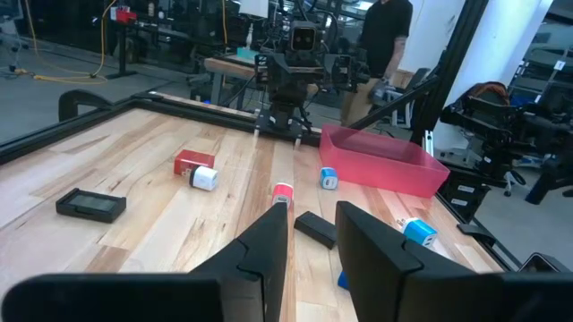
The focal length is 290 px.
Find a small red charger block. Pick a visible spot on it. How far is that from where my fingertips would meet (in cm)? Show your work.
Where the fingertips would meet: pixel (315, 214), depth: about 11.0 cm
Small red charger block: pixel (190, 159), depth: about 46.9 cm
Forward = object depth - fingertip depth = 46.9 - 11.0 = 35.9 cm
Right of the fingertips: about -16.9 cm
Down from the fingertips: about -2.6 cm
Straight-line distance = sqrt(forward^2 + right^2 + down^2) = sqrt(35.9^2 + (-16.9)^2 + (-2.6)^2) = 39.8 cm
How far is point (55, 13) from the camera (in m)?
4.620
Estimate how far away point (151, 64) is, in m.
4.896
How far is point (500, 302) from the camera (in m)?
0.035
